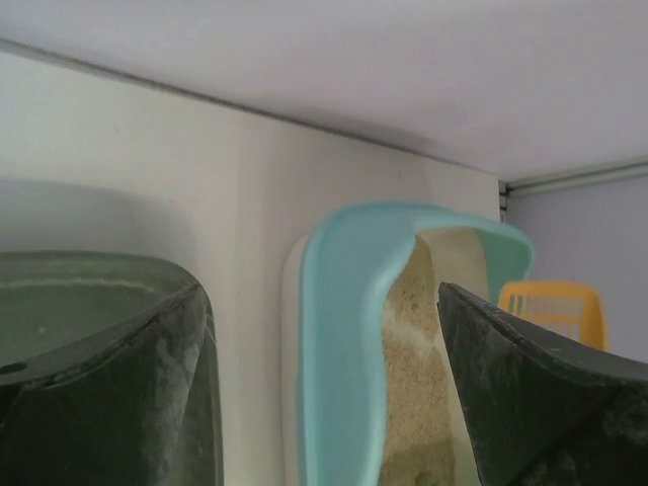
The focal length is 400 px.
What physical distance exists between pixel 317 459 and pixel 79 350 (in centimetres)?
33.8

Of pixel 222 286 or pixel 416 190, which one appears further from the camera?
pixel 416 190

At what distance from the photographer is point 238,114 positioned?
0.450 meters

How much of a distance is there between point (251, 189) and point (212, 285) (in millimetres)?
117

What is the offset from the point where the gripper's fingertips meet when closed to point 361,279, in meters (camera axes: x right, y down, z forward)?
(0.033, 0.014, 0.204)

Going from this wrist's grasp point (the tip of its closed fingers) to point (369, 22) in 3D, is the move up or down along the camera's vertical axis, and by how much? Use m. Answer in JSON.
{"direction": "up", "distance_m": 0.192}

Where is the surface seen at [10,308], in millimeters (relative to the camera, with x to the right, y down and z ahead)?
(-256, 52, 315)

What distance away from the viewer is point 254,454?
0.433 meters

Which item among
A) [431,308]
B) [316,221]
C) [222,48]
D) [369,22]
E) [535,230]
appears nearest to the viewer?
[369,22]

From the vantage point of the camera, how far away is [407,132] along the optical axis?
0.546 meters

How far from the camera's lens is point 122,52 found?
347 millimetres

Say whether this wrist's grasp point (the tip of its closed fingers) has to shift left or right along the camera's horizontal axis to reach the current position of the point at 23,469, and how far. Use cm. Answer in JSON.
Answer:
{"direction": "left", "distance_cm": 4.7}

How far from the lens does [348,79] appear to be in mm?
398

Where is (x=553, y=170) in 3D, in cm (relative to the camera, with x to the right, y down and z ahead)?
(42.8, -13.8, 73.8)

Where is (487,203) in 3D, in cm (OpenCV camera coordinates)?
(30.3, -7.7, 74.1)

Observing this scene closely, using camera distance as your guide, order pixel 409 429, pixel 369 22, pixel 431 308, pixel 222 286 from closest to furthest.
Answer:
1. pixel 369 22
2. pixel 222 286
3. pixel 409 429
4. pixel 431 308

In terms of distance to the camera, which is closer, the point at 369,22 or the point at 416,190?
the point at 369,22

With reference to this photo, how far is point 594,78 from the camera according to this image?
0.394m

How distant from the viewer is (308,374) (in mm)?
374

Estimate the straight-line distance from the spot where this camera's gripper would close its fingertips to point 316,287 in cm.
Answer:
23.3

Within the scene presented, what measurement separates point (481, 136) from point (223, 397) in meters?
0.479

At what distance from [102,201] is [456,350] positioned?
1.150ft

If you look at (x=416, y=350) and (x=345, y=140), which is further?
(x=416, y=350)

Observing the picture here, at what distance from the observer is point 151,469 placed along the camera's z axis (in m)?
0.102

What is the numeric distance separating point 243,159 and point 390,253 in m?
0.212

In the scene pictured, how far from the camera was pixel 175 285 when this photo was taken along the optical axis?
349 millimetres
